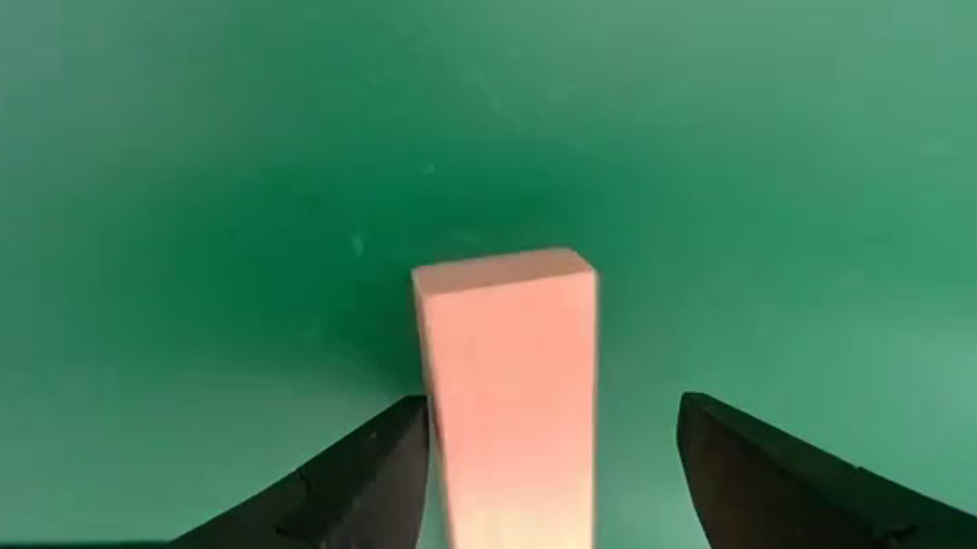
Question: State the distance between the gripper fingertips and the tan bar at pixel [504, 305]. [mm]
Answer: 30

